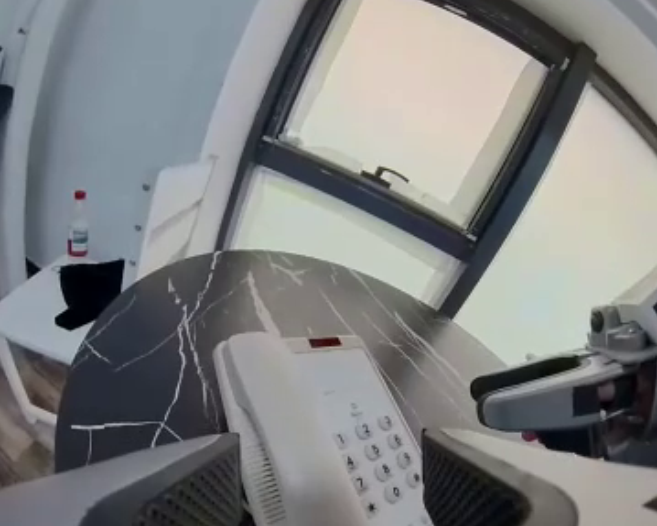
Point (176, 94) and point (154, 268) differ in depth, and the closer of them is point (154, 268).
Point (156, 118) and point (557, 444) differ in depth, and the closer of them is point (557, 444).
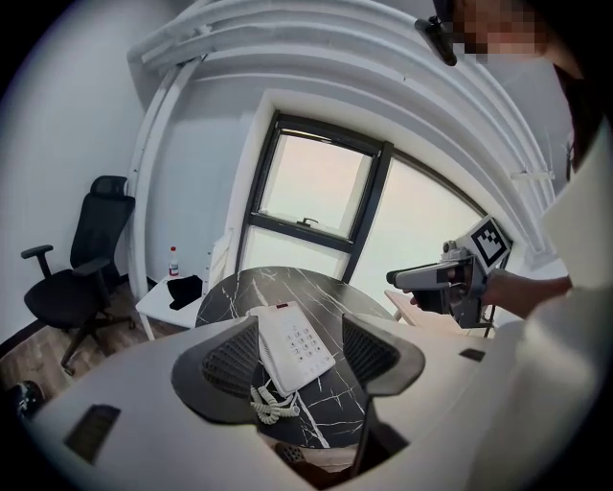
The bottle at pixel (174, 261) and point (271, 204) differ in depth, and the closer of them is the bottle at pixel (174, 261).
Point (337, 339) and point (434, 222) differ in depth, and the closer of them is point (337, 339).
